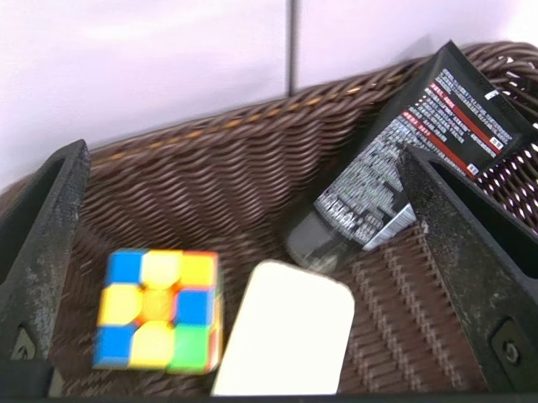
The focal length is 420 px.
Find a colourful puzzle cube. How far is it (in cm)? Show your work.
Position in the image: (159, 322)
Endpoints: (156, 369), (162, 250)
Span in the image = sqrt((162 - 156)^2 + (369 - 250)^2) = 119 px
Physical span ≈ 5.7 cm
Depth = focal length * physical span / span in the image = 420 * 5.7 / 119 = 20.1 cm
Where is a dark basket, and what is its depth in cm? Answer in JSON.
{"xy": [194, 185], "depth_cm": 23.8}
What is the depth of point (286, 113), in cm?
21.3
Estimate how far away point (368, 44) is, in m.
0.20
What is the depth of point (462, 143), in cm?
20.8
